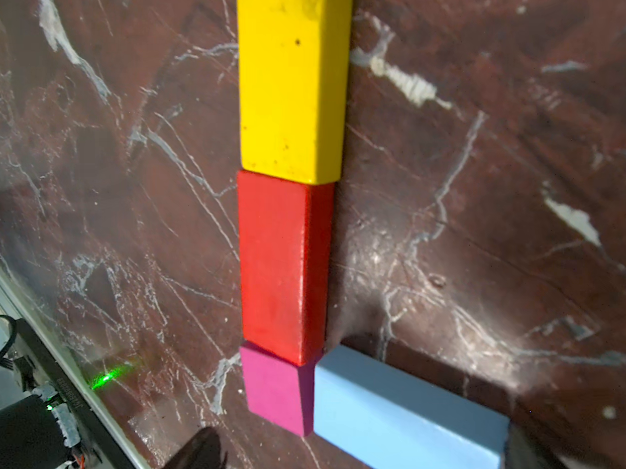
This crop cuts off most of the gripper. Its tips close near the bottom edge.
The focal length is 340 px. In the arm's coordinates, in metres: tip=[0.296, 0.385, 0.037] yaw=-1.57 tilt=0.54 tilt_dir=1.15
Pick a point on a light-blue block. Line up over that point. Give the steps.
Light-blue block: at (407, 445)
Going straight down, the gripper lands at: (380, 417)
Offset right in the picture ~ 0.009 m
Offset up in the picture ~ -0.005 m
Picture right, in the arm's axes = (cos(yaw), sin(yaw)) = (cos(-1.57), sin(-1.57)) = (0.001, -1.000)
Picture up, in the arm's axes = (-sin(yaw), cos(yaw)) = (1.000, 0.001)
Move = offset right * picture right + offset up * picture up = 0.009 * (0.001, -1.000) + (-0.005) * (1.000, 0.001) = (-0.005, -0.009) m
Target = tip + move = (0.296, 0.385) + (-0.005, -0.009) = (0.291, 0.376) m
Length of the move = sqrt((-0.005)**2 + (-0.009)**2) = 0.010 m
Lined up to begin with (within 0.02 m)? 0.010 < 0.02, so yes
